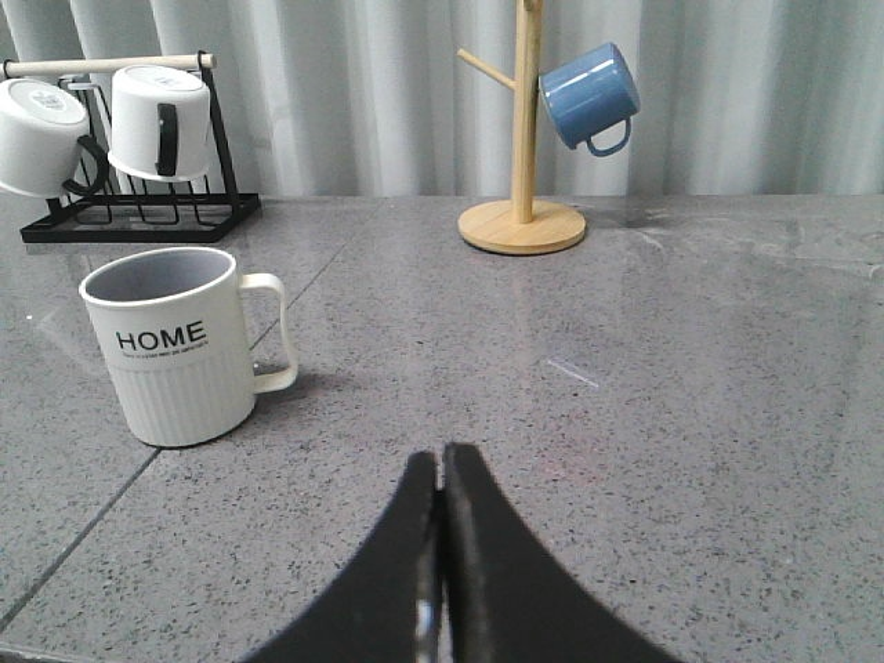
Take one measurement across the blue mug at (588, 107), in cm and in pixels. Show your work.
Physical size ≈ 7.2 cm
Opposite edges: (555, 125), (634, 85)
Size in pixels = √((634 - 555)² + (125 - 85)²) = 89 px
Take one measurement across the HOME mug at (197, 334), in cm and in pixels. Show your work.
Physical size ≈ 11.4 cm
Opposite edges: (166, 249), (231, 427)
Size in pixels = √((231 - 166)² + (427 - 249)²) = 189 px
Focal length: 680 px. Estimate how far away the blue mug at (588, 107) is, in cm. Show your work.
Depth = focal length × physical size / size in pixels = 680 × 7.2 / 89 = 55.0 cm
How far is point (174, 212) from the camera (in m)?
0.758
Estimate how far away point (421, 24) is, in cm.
75.1
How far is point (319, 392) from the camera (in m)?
0.441
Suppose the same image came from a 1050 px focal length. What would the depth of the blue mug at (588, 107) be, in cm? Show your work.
Depth = focal length × physical size / size in pixels = 1050 × 7.2 / 89 = 84.9 cm
